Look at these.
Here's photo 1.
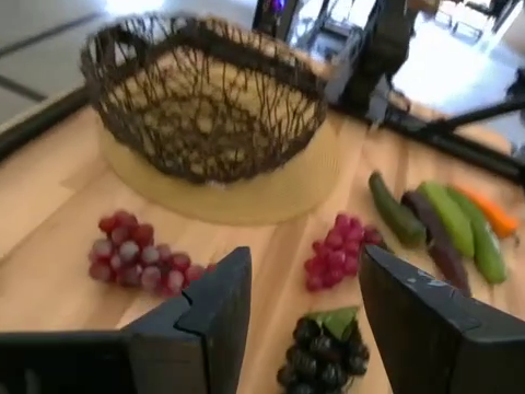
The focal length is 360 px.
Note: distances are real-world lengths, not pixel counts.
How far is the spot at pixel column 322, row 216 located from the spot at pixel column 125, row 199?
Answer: 250 millimetres.
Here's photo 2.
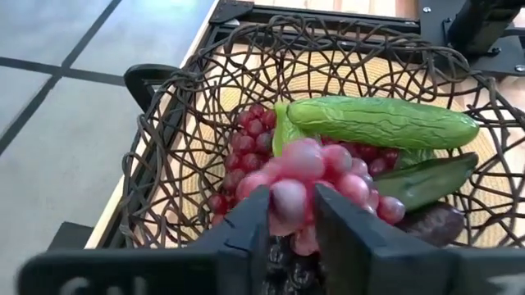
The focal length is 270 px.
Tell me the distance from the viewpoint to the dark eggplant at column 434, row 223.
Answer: 205 millimetres.
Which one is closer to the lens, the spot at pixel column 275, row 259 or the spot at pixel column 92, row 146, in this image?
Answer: The spot at pixel column 275, row 259.
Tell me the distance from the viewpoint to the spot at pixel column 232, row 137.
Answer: 290 millimetres.
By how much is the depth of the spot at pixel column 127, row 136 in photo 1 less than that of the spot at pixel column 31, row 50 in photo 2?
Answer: 1319 millimetres.
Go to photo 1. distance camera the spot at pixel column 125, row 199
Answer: 422 millimetres.
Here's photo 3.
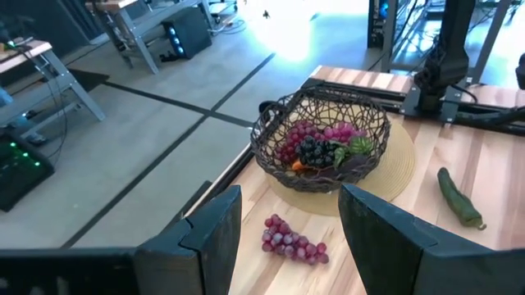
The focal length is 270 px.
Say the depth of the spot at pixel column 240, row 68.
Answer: 2947 millimetres.
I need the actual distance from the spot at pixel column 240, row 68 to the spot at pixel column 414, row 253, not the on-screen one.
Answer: 3047 millimetres.
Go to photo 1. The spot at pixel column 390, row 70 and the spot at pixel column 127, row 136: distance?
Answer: 462 millimetres.
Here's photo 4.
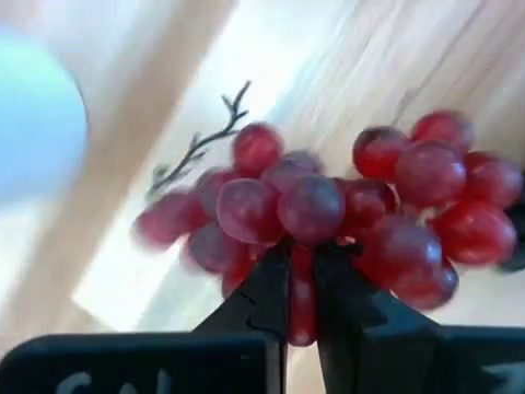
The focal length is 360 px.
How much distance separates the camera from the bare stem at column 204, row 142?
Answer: 190 millimetres.
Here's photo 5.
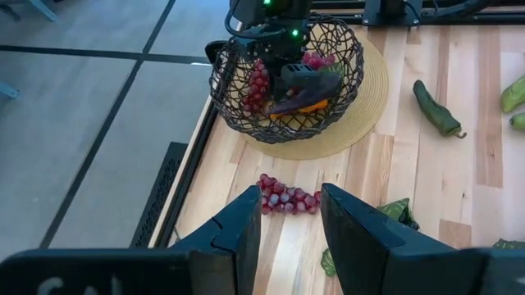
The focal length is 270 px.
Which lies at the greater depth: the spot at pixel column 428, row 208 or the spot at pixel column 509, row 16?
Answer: The spot at pixel column 509, row 16.
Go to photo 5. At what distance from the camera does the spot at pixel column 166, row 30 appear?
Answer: 2178 millimetres.
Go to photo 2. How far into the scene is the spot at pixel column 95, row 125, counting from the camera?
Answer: 1413 millimetres.
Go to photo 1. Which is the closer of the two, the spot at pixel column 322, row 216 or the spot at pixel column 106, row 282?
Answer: The spot at pixel column 106, row 282.
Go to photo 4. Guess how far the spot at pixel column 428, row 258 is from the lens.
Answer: 88 millimetres.
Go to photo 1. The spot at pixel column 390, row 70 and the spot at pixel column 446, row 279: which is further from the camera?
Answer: The spot at pixel column 390, row 70.
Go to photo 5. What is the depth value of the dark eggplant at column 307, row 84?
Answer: 422 millimetres.
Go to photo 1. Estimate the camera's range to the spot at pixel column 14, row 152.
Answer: 428 millimetres.
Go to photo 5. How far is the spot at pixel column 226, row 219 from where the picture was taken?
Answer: 73 millimetres.
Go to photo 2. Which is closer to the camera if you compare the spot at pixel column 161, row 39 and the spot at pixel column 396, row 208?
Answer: The spot at pixel column 396, row 208.
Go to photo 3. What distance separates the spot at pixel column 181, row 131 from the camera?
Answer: 2350 millimetres.
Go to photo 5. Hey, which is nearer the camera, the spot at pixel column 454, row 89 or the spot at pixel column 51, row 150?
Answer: The spot at pixel column 454, row 89.
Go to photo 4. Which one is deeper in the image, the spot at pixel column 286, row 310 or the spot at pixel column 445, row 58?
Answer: The spot at pixel column 445, row 58.
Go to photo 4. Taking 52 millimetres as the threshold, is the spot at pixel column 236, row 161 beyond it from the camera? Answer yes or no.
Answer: Yes.
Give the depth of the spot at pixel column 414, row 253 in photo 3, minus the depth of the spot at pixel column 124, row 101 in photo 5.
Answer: -1901 millimetres.
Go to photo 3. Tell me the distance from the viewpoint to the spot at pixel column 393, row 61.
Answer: 2156 millimetres.
